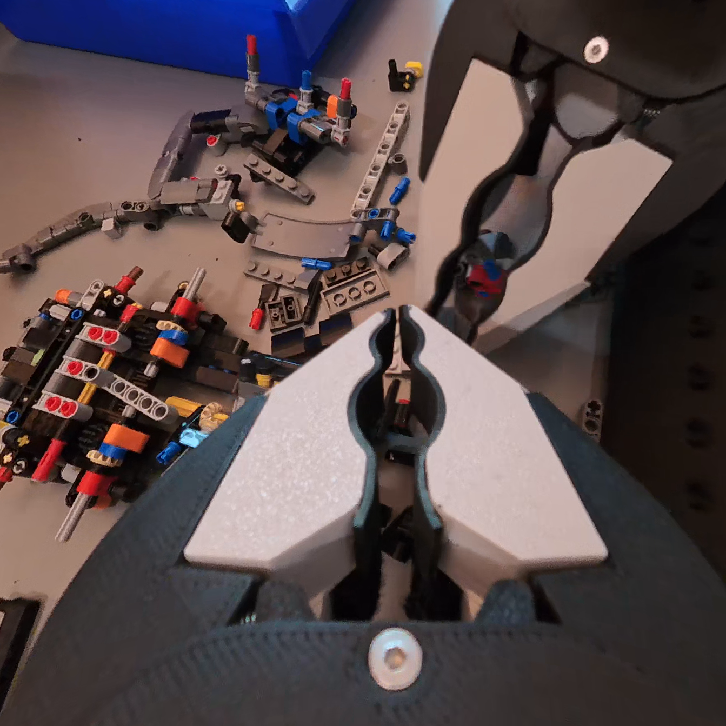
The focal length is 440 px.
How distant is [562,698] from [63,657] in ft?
0.191

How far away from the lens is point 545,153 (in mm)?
224

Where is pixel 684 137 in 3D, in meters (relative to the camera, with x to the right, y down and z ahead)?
(0.087, -0.061, 0.108)

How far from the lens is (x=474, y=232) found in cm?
16.1

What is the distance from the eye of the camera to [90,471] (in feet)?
0.598

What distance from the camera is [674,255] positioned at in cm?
17.0

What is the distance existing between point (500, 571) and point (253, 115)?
0.906 feet

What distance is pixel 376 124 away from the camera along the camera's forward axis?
0.855ft

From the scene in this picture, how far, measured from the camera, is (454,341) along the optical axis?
11.1cm

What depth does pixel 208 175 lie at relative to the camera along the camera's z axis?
0.889ft

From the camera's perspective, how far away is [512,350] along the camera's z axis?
0.191 meters

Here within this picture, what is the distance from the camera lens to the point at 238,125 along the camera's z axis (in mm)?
261

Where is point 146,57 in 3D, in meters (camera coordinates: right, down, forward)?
(-0.151, -0.217, 0.320)

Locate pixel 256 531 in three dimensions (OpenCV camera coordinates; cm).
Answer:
(-1.6, 2.6, 6.9)

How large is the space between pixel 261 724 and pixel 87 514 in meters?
0.197
